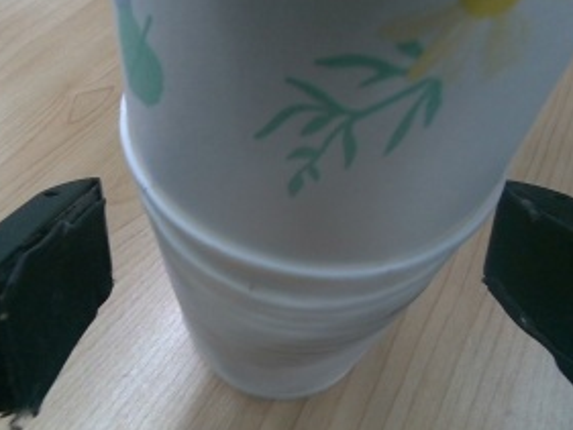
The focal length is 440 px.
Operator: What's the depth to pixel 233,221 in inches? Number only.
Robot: 2.4
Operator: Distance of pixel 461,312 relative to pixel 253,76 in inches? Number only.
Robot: 6.5
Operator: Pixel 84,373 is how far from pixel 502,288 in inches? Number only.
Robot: 5.6
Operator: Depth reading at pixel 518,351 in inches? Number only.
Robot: 6.9
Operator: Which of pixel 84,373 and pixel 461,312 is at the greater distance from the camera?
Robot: pixel 461,312
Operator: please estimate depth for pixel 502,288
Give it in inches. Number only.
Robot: 3.4
